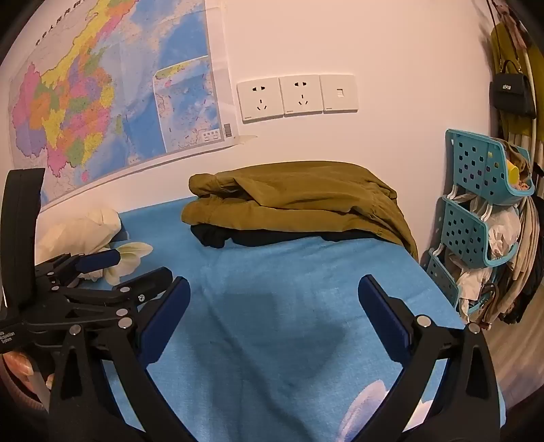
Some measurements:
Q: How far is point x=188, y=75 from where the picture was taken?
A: That's 31.4 cm.
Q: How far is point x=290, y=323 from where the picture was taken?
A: That's 20.0 cm.
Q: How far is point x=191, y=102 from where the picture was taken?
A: That's 34.5 cm.
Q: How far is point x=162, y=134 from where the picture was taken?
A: That's 36.7 cm.
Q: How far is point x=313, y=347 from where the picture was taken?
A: That's 17.1 cm.
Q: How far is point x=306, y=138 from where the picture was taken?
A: That's 40.6 cm.
